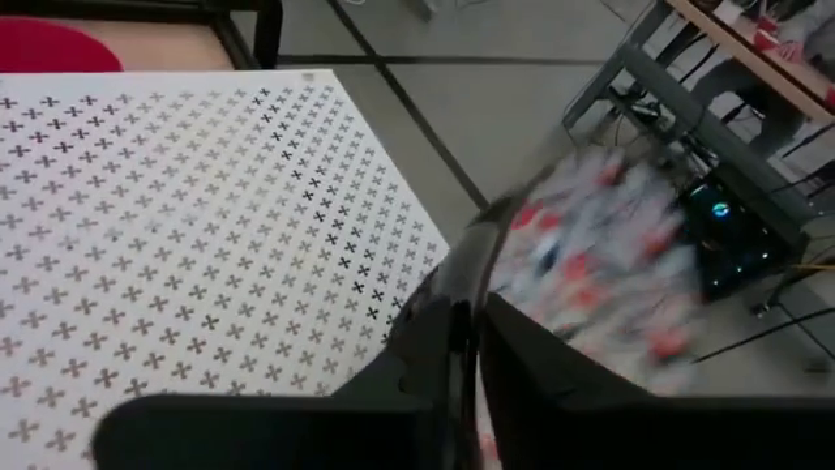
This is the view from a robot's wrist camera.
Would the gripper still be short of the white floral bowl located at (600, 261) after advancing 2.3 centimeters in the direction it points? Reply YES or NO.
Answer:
YES
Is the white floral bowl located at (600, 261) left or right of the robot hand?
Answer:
right
